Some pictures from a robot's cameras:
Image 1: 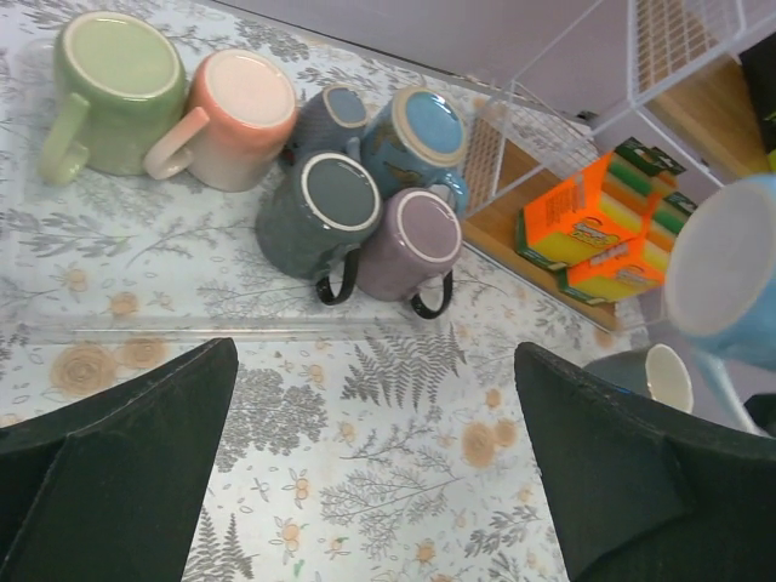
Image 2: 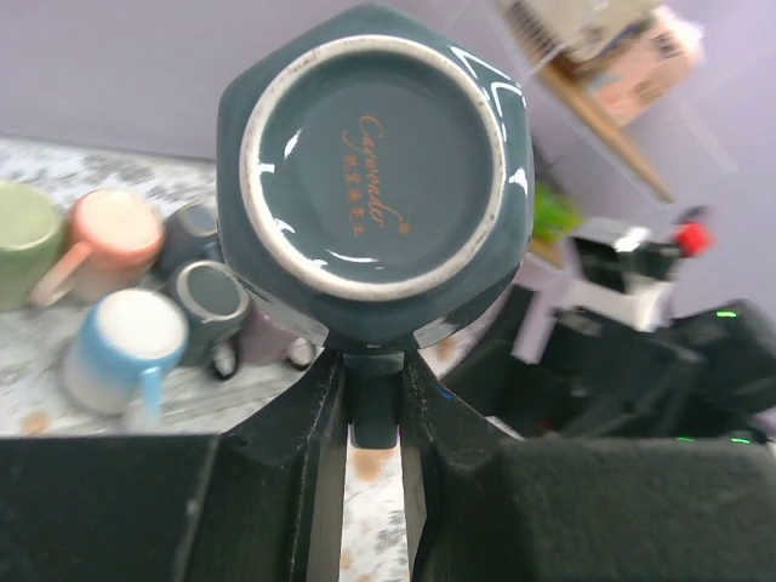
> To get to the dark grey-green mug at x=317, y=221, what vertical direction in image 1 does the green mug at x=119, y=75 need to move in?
Down
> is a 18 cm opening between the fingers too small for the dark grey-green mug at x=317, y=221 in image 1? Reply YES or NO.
NO
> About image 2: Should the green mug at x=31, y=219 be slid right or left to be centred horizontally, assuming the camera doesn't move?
Right
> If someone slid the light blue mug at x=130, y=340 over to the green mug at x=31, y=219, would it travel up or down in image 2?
Up
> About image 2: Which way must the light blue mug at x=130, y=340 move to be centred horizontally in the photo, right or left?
Right
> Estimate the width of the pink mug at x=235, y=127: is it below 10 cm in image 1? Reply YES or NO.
YES
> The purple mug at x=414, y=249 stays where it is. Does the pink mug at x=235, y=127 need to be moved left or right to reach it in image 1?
Right
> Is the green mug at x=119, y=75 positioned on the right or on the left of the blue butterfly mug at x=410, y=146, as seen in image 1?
Left
